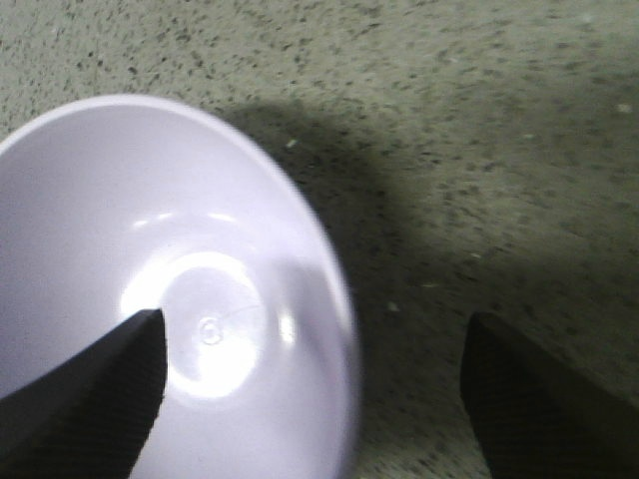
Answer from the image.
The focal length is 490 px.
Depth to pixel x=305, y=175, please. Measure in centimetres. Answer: 16
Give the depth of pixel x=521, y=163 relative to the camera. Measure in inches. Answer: 6
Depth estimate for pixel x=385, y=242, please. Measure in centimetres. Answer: 15
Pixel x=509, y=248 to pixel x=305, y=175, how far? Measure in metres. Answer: 0.07
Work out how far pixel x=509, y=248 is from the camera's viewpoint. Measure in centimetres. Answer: 14
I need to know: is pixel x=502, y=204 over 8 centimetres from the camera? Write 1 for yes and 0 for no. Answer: 1
